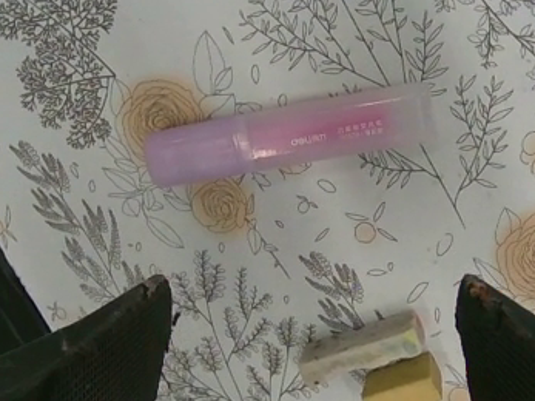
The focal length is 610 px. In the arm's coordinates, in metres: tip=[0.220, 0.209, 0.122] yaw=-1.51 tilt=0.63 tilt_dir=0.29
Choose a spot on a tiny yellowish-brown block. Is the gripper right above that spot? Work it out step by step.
Tiny yellowish-brown block: pixel (401, 387)
Going straight down, the gripper lands at: (359, 188)
Error right in the picture ≈ 0.021 m
Error up in the picture ≈ -0.081 m
Picture right, in the arm's axes = (cos(yaw), sin(yaw)) = (cos(-1.51), sin(-1.51)) = (0.061, -0.998)
Picture up, in the arm's axes = (-sin(yaw), cos(yaw)) = (0.998, 0.061)
Move = error right × picture right + error up × picture up = 0.021 × (0.061, -0.998) + (-0.081) × (0.998, 0.061) = (-0.080, -0.026) m
Target = tip + move = (0.220, 0.209) + (-0.080, -0.026) = (0.140, 0.183) m
Length of the move = √((-0.080)² + (-0.026)²) = 0.084 m
Lined up (within 0.02 m)? 0.084 ≥ 0.02, so no
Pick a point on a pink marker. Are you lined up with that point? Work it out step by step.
Pink marker: pixel (390, 117)
Going straight down, the gripper lands at: (359, 188)
Error right in the picture ≈ 0.013 m
Error up in the picture ≈ 0.031 m
Picture right, in the arm's axes = (cos(yaw), sin(yaw)) = (cos(-1.51), sin(-1.51)) = (0.061, -0.998)
Picture up, in the arm's axes = (-sin(yaw), cos(yaw)) = (0.998, 0.061)
Move = error right × picture right + error up × picture up = 0.013 × (0.061, -0.998) + 0.031 × (0.998, 0.061) = (0.032, -0.011) m
Target = tip + move = (0.220, 0.209) + (0.032, -0.011) = (0.252, 0.198) m
Length of the move = √(0.032² + (-0.011)²) = 0.034 m
Lined up (within 0.02 m)? 0.034 ≥ 0.02, so no
